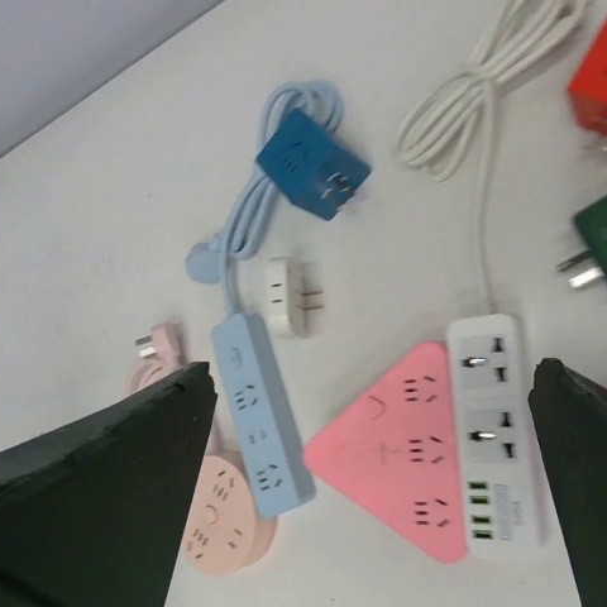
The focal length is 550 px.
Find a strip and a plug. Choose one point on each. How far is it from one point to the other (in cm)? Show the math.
Strip: pixel (257, 410), depth ~ 45.5 cm
Plug: pixel (287, 297), depth ~ 45.7 cm
Offset across the image ~ 9.7 cm
Depth offset = 45.7 - 45.5 = 0.2 cm
Total distance = sqrt(offset across the image**2 + depth offset**2) = sqrt(9.7**2 + 0.2**2) = 9.7 cm
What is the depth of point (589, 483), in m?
0.110
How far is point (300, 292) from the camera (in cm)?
47.7
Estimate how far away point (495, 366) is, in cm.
36.4
